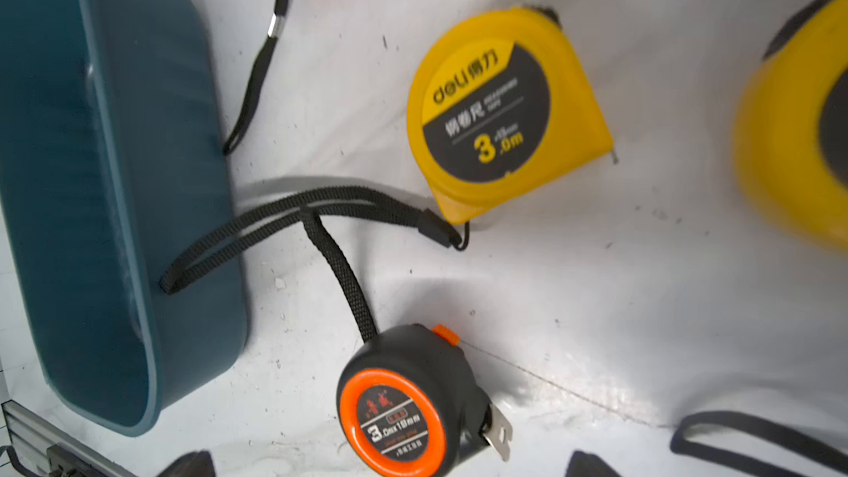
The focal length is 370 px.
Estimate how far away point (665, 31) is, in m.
0.11
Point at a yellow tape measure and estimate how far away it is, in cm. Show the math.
Pixel: (505, 119)
Endpoints: (456, 26), (534, 187)
Size in pixels = sqrt((534 - 456)^2 + (187 - 26)^2) = 179 px
Actual size: about 5.2 cm
Distance from the camera = focal length * actual size / size in pixels = 370 * 5.2 / 179 = 10.7 cm
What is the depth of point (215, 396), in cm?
26.6
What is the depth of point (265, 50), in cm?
18.7
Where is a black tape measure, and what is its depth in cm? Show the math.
Pixel: (420, 417)
Endpoints: (354, 450), (474, 378)
Size in pixels = sqrt((474 - 354)^2 + (450 - 378)^2) = 140 px
Actual size: about 5.3 cm
Distance from the camera = focal length * actual size / size in pixels = 370 * 5.3 / 140 = 14.0 cm
